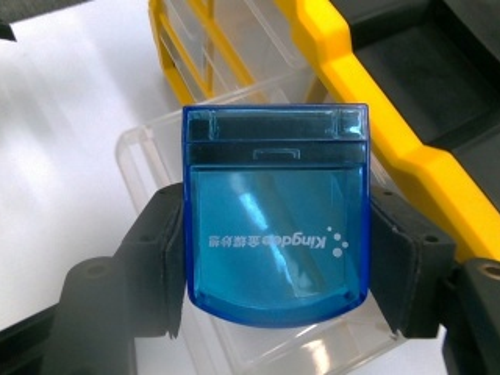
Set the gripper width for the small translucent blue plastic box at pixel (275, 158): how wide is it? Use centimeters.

Around 4.2 centimetres

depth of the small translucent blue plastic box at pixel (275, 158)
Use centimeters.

Around 7.8 centimetres

